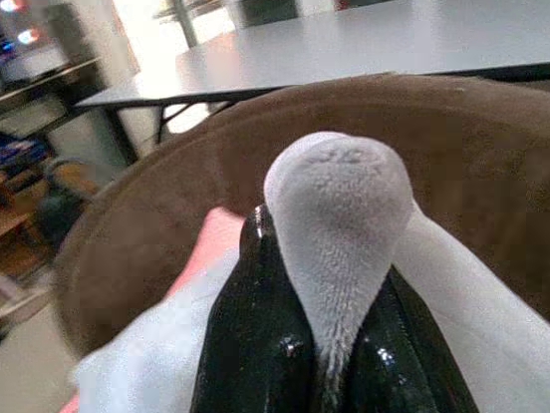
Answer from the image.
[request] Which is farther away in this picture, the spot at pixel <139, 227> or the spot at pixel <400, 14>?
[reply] The spot at pixel <400, 14> is the more distant one.
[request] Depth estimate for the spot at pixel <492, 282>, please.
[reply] I'd say 10 centimeters.
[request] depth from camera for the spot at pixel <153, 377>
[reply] It's about 10 centimeters away.
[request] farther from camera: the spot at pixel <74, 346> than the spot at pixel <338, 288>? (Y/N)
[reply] Y
